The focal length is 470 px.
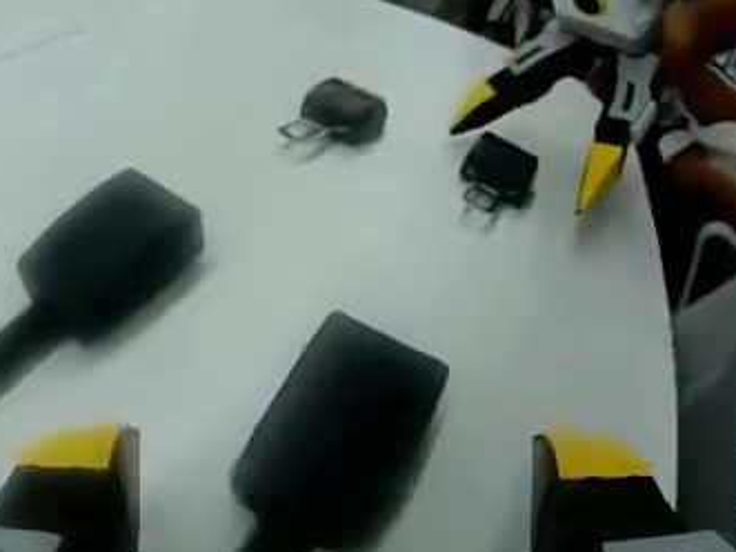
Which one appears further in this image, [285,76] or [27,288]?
[285,76]

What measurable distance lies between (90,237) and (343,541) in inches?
5.74

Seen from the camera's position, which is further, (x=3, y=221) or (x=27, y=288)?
(x=3, y=221)

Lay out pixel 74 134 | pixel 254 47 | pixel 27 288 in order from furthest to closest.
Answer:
pixel 254 47 → pixel 74 134 → pixel 27 288

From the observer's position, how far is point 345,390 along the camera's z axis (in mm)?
146

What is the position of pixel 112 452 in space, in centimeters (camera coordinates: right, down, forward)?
(-5.5, 4.1, 8.9)

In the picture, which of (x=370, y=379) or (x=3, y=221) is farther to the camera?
(x=3, y=221)

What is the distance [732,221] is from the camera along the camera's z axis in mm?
652

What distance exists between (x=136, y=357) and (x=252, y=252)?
7.8 centimetres

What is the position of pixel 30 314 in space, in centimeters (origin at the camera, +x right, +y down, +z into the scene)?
(-13.5, 2.0, 15.4)

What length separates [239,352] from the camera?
0.178 meters

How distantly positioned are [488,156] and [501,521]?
9.03 inches

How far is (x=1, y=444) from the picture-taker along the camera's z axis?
0.119 metres

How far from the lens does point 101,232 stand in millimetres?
164

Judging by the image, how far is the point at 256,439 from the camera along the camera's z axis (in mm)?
133

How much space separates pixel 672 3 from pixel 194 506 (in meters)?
0.426

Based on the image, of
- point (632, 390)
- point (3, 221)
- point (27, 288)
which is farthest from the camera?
point (632, 390)

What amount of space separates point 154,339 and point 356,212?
0.436 ft

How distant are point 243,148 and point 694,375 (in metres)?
0.324

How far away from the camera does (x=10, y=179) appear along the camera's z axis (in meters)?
0.203

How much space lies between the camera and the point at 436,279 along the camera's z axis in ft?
0.780

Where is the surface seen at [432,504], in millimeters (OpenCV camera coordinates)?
(24, 82, 154)

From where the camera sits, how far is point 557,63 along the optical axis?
1.018 ft
